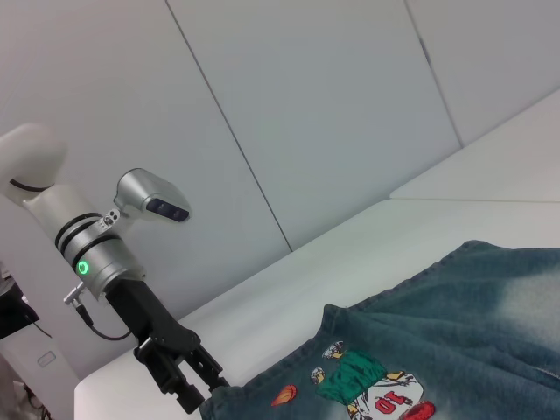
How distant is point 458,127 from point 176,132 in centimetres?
53.6

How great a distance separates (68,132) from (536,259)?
643mm

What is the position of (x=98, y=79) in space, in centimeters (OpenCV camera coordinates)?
(-27.6, -19.6, 79.1)

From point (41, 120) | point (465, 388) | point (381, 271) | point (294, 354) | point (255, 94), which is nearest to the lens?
point (465, 388)

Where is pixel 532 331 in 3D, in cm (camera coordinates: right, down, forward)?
(18.6, 9.0, 40.3)

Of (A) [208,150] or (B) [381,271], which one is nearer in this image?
(B) [381,271]

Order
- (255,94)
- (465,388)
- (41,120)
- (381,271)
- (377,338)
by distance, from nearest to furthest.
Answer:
(465,388) → (377,338) → (381,271) → (41,120) → (255,94)

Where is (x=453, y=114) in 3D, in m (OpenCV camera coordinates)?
(0.320, -0.184, 1.010)

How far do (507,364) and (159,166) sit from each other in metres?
0.62

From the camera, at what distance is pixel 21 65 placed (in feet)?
2.47

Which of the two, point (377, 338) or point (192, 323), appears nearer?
point (377, 338)

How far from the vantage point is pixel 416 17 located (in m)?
0.95

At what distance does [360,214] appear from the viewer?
36.91 inches

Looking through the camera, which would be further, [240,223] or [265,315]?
[240,223]

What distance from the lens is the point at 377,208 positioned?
0.92 m

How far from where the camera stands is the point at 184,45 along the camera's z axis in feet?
2.71

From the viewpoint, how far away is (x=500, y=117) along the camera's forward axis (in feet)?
3.44

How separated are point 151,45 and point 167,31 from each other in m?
0.03

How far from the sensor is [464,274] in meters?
0.55

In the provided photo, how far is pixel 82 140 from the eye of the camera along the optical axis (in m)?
0.80

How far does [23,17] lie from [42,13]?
0.03 meters

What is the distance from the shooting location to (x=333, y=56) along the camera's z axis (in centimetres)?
91.1

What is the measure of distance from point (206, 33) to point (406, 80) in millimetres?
370
